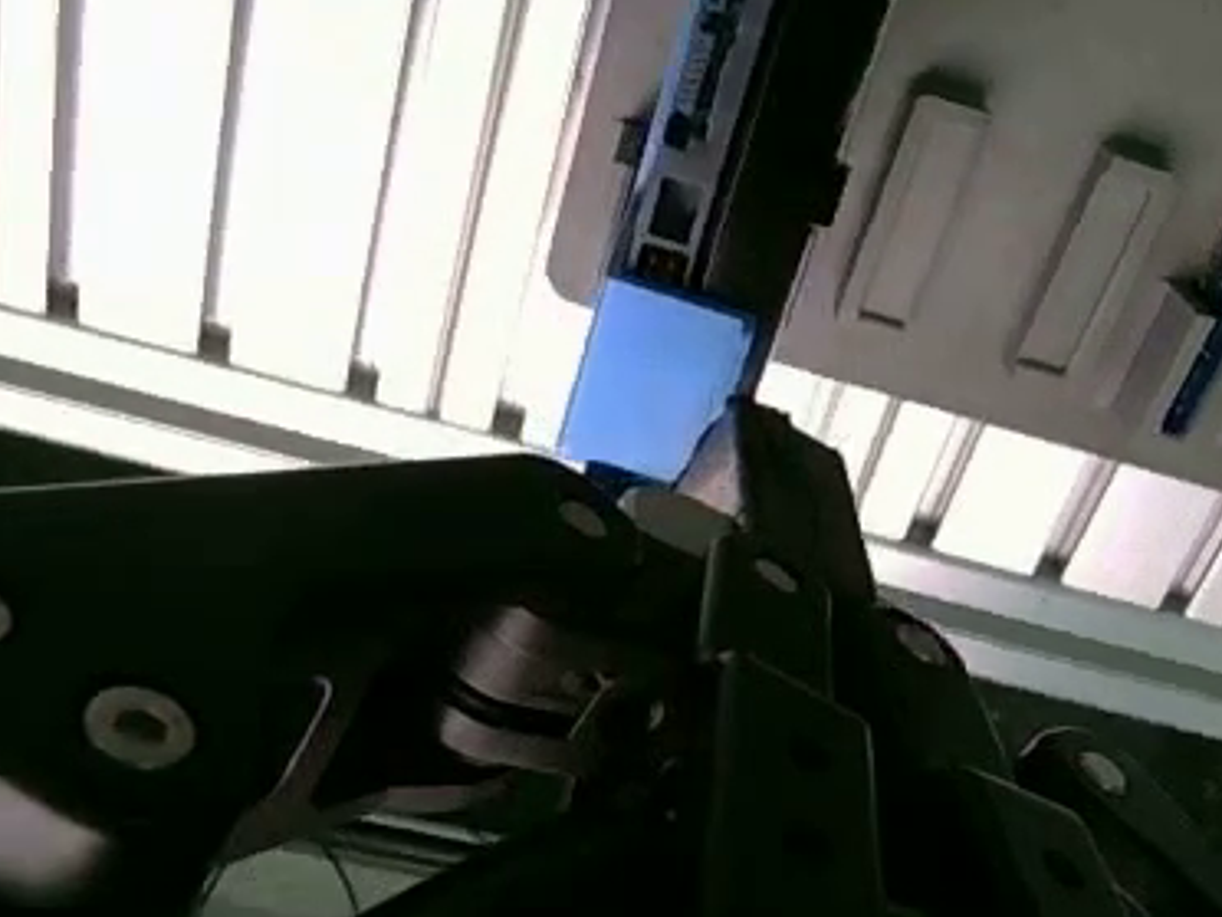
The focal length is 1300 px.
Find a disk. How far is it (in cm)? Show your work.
Location: (652, 379)
Edge pixels: (631, 468), (682, 295)
Size in pixels = √((682 - 631)² + (468 - 295)²) = 180 px
Actual size ≈ 2.5 cm
Distance from the camera = focal length × actual size / size in pixels = 1300 × 2.5 / 180 = 18.1 cm
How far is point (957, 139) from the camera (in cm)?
29.4
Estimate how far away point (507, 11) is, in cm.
29.8
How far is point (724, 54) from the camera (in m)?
0.159
